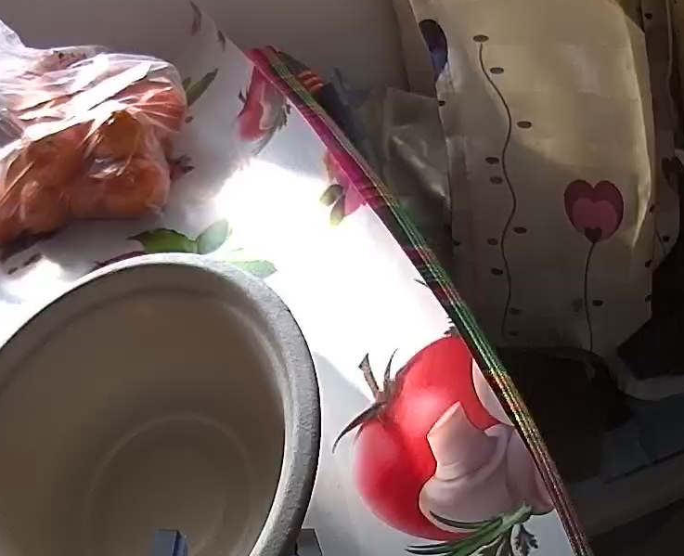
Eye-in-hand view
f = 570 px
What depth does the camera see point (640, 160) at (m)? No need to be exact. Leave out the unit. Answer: 0.33
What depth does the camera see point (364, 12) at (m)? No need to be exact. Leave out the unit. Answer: 0.58
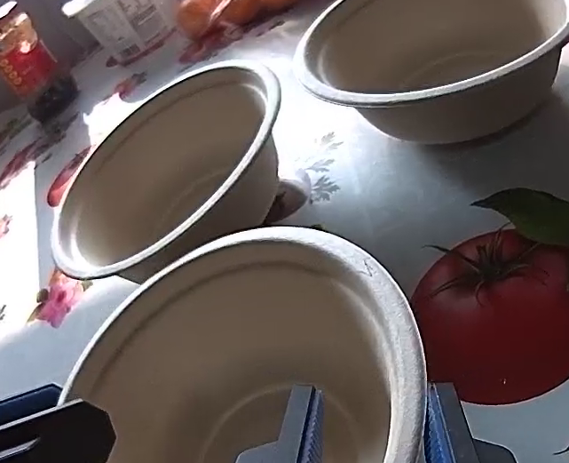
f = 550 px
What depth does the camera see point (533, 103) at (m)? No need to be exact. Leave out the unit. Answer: 0.20
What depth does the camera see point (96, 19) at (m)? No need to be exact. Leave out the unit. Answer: 0.52
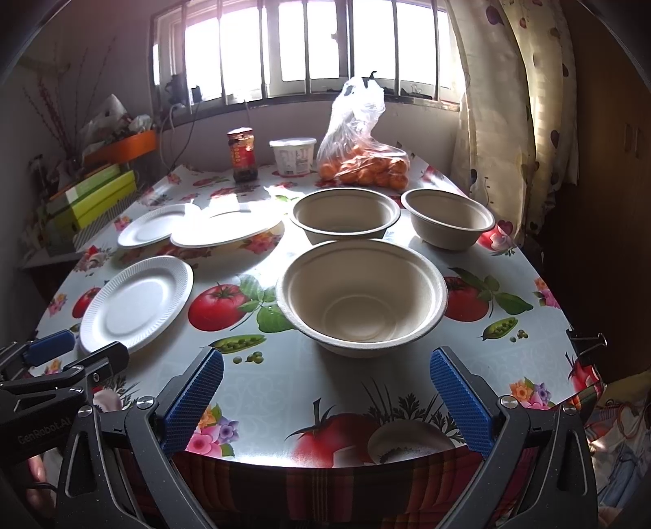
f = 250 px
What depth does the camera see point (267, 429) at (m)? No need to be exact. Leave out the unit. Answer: 0.14
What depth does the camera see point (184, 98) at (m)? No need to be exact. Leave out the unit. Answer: 0.61
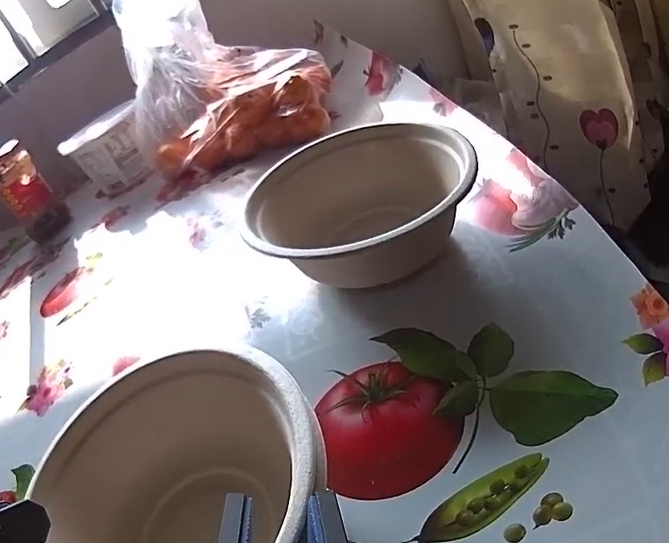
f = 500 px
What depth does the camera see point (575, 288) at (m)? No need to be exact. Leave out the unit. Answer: 0.22
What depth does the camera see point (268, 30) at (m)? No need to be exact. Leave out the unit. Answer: 0.67
